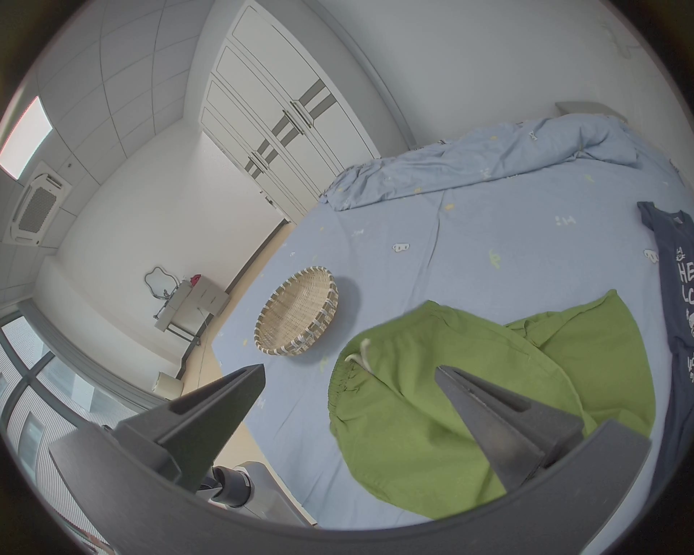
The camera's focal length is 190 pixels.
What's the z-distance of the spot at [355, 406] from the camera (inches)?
10.5 inches
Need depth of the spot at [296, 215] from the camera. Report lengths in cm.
221.3 centimeters
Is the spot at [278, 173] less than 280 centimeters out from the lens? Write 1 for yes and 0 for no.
1
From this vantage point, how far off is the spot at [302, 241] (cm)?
99.7 centimeters
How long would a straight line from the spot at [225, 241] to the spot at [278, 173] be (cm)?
199.5 centimeters
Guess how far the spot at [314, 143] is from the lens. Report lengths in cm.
123.5 centimeters
